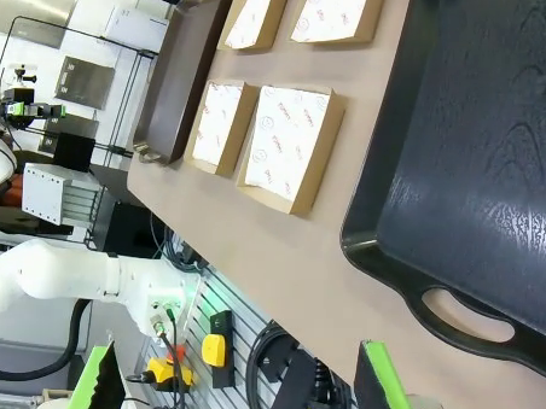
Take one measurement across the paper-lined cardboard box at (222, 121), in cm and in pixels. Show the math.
Actual span ≈ 14.9 cm
Opposite edges: (206, 172), (235, 81)
Span in pixels = sqrt((235 - 206)^2 + (172 - 81)^2) = 96 px
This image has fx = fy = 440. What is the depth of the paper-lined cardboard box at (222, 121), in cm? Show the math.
Distance from the camera = focal length * actual span / span in pixels = 440 * 14.9 / 96 = 68.3 cm
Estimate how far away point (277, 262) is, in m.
0.52
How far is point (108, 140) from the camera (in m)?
4.17
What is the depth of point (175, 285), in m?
1.00
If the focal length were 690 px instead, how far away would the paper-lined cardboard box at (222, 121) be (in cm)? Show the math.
Distance from the camera = focal length * actual span / span in pixels = 690 * 14.9 / 96 = 107.1 cm
